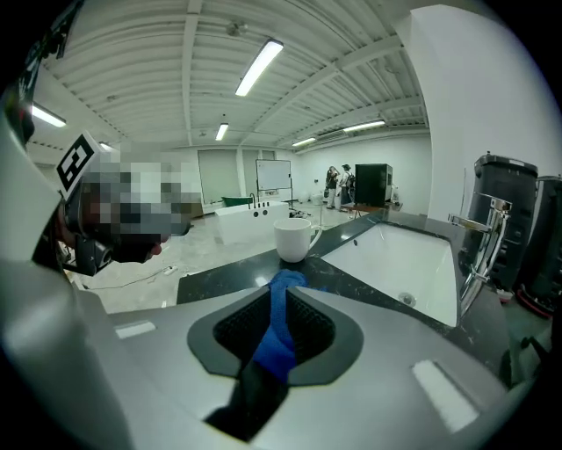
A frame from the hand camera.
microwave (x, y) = No microwave in this image
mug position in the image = (x=294, y=239)
